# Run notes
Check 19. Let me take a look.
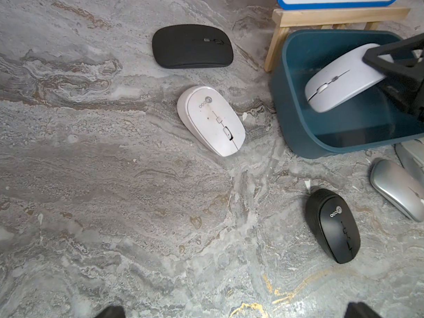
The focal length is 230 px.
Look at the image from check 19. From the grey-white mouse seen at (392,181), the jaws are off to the left as seen in the photo.
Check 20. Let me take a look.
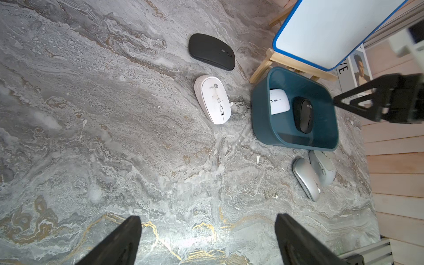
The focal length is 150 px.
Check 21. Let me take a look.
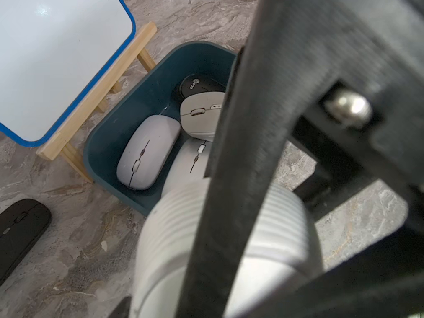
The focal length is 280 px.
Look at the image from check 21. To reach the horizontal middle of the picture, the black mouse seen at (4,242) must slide right.
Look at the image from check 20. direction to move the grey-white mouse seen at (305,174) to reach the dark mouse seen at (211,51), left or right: left
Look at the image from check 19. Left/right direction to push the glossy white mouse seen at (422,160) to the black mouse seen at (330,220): left.
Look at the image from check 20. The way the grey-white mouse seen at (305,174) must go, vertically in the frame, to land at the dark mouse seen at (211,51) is up.
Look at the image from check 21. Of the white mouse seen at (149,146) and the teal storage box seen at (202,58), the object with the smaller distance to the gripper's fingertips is the white mouse.
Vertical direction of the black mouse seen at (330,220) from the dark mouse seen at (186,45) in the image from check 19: down
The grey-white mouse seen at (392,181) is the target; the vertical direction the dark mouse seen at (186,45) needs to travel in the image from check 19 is down.
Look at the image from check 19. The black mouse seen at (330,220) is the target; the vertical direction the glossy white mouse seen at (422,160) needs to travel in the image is down.
